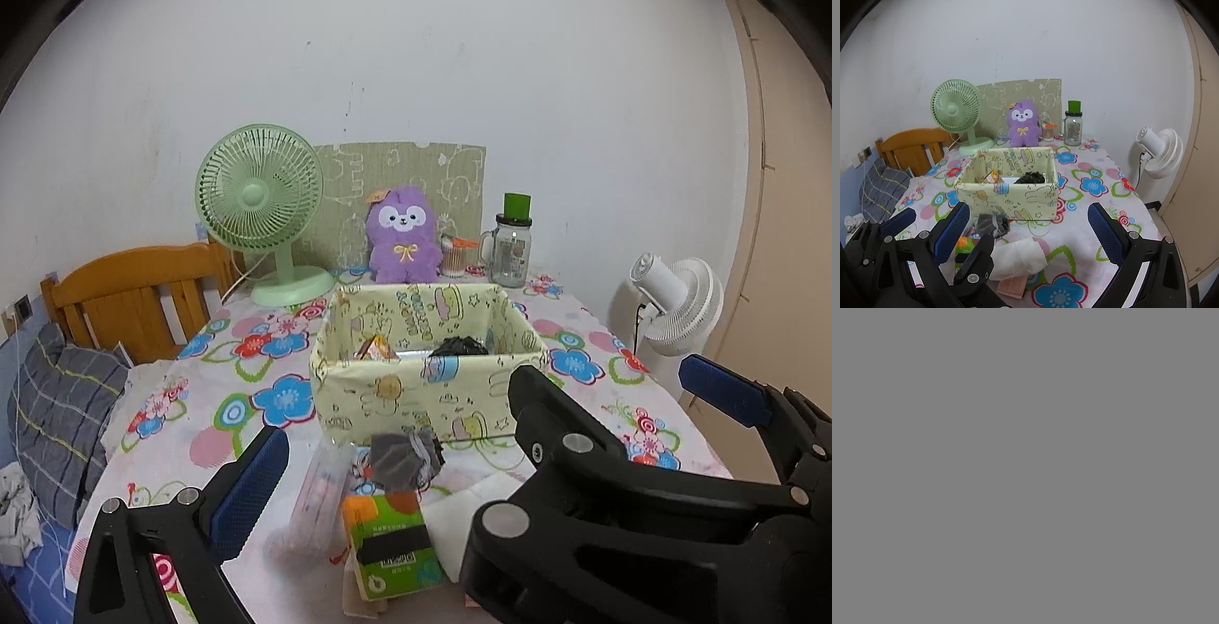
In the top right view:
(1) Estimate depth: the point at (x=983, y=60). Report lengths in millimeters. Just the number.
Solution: 549
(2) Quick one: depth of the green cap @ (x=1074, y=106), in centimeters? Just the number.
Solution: 51.6
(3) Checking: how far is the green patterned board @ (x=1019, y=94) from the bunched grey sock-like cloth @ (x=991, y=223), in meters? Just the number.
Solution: 0.581
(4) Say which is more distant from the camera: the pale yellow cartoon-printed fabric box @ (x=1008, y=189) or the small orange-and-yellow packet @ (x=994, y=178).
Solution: small orange-and-yellow packet
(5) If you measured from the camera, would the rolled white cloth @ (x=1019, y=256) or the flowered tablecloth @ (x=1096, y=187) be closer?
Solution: rolled white cloth
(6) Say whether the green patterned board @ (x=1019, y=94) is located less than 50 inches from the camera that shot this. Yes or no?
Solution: Yes
